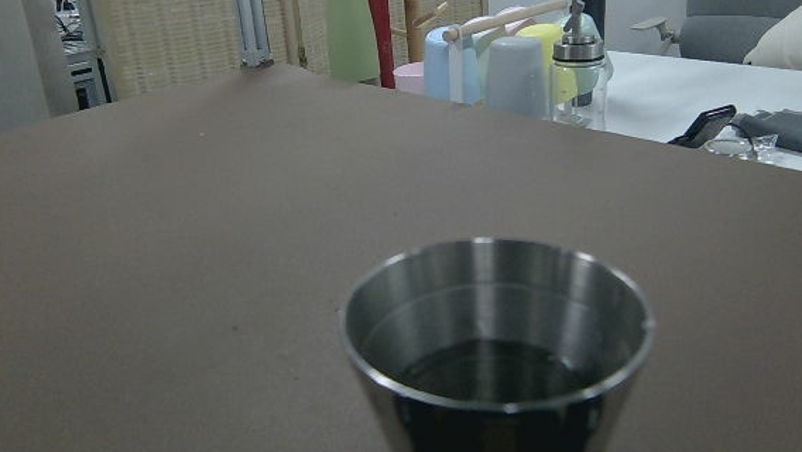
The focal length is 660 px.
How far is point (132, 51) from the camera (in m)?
1.359
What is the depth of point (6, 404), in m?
0.307
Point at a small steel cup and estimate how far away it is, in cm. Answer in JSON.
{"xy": [496, 351], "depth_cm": 24.9}
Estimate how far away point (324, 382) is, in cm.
30.8
